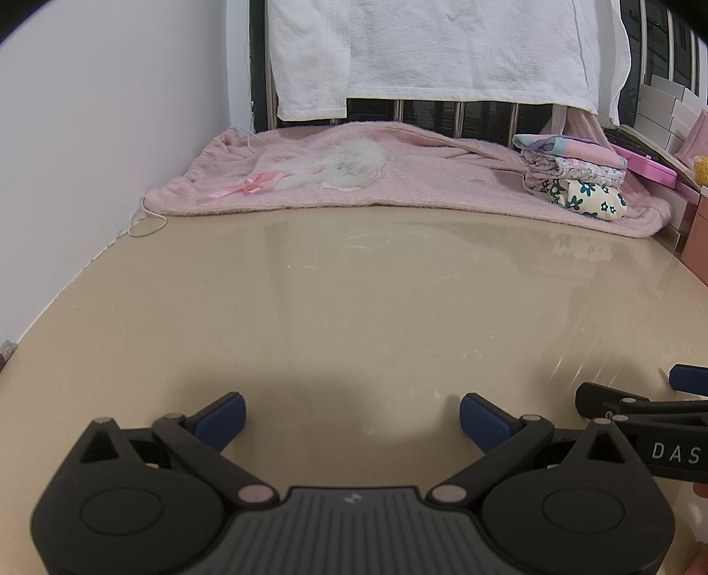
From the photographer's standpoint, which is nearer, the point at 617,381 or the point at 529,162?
the point at 617,381

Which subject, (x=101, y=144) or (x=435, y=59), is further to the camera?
(x=435, y=59)

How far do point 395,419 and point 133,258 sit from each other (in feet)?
1.031

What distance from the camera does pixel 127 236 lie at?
1.127 ft

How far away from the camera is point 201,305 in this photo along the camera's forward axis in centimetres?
22.6

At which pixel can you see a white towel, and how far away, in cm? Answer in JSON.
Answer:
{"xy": [443, 49], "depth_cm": 44.5}

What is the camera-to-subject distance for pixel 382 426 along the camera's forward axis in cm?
15.1

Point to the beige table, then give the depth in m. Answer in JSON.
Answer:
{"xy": [354, 301], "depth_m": 0.230}

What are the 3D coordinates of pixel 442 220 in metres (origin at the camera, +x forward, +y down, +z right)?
(0.351, -0.113, 0.100)

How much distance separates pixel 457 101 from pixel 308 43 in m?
0.300

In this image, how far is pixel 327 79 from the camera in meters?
0.475

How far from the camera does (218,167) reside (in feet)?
1.590

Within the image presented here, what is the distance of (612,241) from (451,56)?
1.448 ft

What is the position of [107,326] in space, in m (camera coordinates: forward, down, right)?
(0.206, 0.005, -0.194)

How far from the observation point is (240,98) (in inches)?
24.66

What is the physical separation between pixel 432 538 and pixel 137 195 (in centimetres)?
50.9

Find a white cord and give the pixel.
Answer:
[146, 221]

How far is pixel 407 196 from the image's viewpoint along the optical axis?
0.378m

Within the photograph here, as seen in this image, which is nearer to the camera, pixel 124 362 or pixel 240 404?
pixel 240 404

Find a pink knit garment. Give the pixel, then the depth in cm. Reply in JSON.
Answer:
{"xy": [425, 186], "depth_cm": 38.8}

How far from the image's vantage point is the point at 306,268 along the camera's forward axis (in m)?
0.265

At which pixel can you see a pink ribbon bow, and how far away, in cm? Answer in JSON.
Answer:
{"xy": [252, 186], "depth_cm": 38.9}
